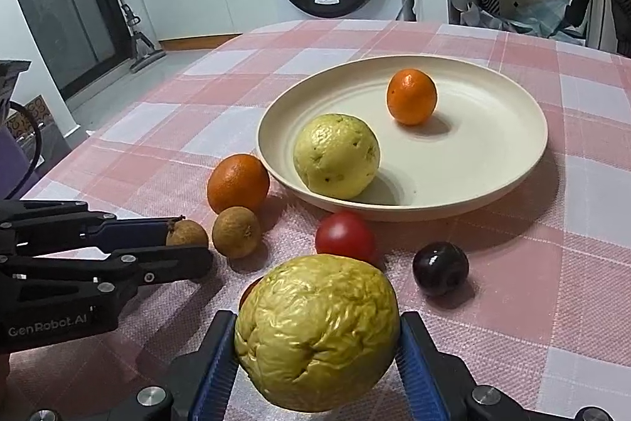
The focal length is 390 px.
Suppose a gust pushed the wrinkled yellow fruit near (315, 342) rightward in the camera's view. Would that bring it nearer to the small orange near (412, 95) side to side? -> yes
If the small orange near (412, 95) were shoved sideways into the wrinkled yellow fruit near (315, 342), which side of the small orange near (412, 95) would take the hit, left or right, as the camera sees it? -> left
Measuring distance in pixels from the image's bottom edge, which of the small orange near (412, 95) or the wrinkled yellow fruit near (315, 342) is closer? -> the wrinkled yellow fruit
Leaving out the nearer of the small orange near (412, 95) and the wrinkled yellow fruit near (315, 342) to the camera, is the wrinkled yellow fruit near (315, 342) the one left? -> no
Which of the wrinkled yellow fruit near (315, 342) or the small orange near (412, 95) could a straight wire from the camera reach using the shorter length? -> the wrinkled yellow fruit
